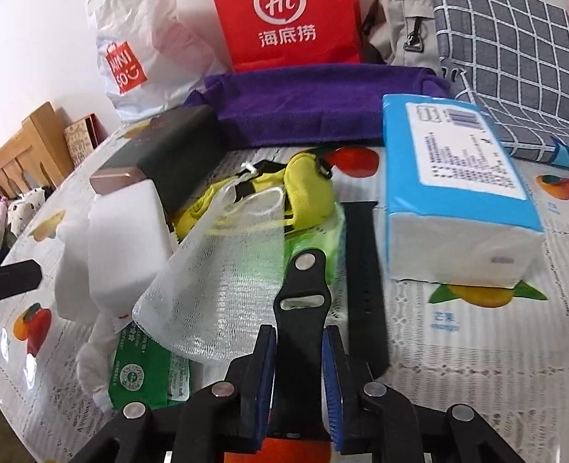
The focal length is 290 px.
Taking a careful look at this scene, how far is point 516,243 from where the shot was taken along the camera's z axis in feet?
0.38

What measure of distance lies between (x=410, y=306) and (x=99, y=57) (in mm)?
641

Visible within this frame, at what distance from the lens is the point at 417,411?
0.06 metres

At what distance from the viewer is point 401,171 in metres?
0.14

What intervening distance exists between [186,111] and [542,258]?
34.0cm

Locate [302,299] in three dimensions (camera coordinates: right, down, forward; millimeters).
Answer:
(8, 31, 131)

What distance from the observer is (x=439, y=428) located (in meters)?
0.05

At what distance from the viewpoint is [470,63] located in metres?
0.28

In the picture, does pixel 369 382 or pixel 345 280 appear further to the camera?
pixel 345 280

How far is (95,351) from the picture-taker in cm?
14.2

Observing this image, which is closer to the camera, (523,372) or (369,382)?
(369,382)

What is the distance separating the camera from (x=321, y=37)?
39.3 centimetres

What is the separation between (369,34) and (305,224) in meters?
0.43

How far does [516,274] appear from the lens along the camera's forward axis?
129mm

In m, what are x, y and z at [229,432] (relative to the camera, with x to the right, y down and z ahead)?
(-0.014, 0.049, 0.058)

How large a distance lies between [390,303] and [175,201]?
195 mm

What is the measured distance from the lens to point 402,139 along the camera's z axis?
6.58 inches

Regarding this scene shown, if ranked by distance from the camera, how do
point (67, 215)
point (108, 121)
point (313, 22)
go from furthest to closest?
point (108, 121) > point (313, 22) > point (67, 215)

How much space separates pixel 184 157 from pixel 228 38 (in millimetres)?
334

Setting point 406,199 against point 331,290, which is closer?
point 406,199

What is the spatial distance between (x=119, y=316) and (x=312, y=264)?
11.8cm

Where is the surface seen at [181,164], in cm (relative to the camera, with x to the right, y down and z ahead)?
(-9.3, -6.2, 24.7)

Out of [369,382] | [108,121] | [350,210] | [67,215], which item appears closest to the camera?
[369,382]
